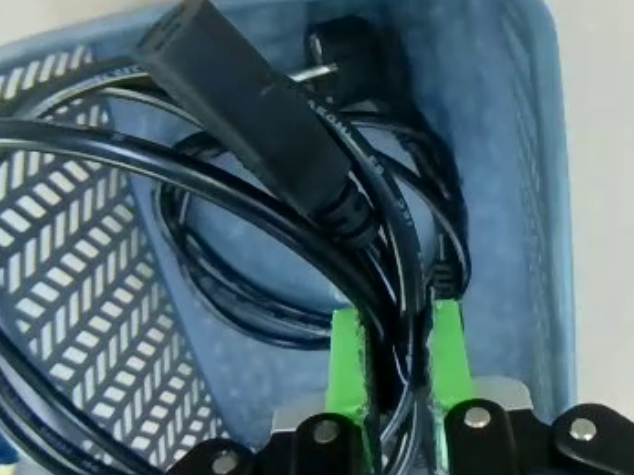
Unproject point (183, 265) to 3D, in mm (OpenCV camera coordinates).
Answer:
(-74, 16, 362)

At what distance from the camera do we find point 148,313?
359mm

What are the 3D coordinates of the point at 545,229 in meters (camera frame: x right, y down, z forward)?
(0.066, -0.002, 0.183)

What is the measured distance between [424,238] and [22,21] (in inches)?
9.59

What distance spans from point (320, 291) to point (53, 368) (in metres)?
0.147

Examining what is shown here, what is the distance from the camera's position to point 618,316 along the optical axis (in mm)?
331

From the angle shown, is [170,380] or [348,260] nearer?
[348,260]

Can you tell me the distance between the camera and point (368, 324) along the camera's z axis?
140 millimetres

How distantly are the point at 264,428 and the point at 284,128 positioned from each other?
1.127ft

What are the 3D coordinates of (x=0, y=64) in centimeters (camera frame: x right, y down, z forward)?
(-10.7, -5.5, 20.0)

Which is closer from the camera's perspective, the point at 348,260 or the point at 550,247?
the point at 348,260

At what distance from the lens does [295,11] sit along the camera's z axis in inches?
11.24

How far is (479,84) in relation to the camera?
28.3 cm

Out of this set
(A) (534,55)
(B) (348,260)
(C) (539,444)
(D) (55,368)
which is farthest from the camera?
(D) (55,368)

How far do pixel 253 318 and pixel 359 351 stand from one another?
0.822 feet

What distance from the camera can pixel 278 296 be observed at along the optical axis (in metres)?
0.367

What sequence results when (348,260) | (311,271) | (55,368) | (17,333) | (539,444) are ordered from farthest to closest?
1. (311,271)
2. (55,368)
3. (17,333)
4. (348,260)
5. (539,444)

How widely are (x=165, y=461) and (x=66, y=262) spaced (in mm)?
134

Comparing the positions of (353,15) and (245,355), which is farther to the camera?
(245,355)

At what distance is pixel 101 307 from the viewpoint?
31.8cm

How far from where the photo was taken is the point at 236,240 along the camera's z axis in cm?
35.4

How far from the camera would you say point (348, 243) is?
0.133m

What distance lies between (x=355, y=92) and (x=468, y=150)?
0.063 metres
